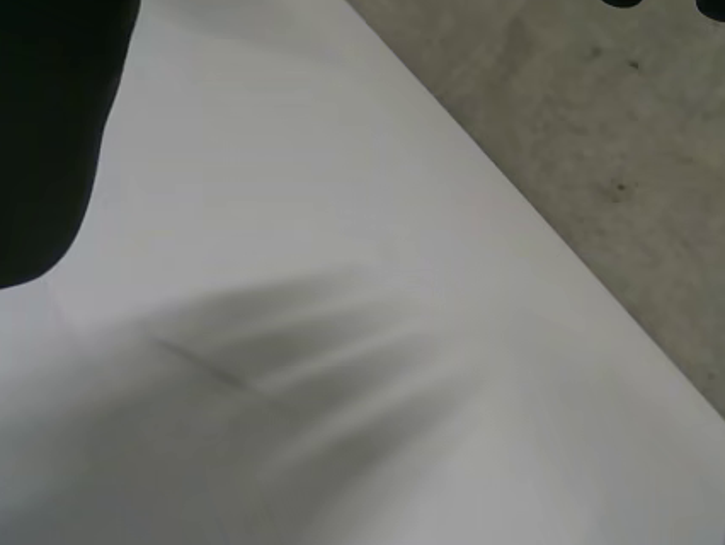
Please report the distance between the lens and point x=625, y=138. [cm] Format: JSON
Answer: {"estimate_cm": 62.5}
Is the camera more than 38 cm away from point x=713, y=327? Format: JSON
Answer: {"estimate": true}
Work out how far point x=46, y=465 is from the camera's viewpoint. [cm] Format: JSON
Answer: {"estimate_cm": 17.5}
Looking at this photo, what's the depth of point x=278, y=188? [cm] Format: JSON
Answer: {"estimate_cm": 34.4}
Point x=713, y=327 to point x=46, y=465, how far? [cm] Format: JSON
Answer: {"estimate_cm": 58.8}
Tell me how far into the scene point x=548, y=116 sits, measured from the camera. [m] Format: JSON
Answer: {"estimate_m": 0.662}
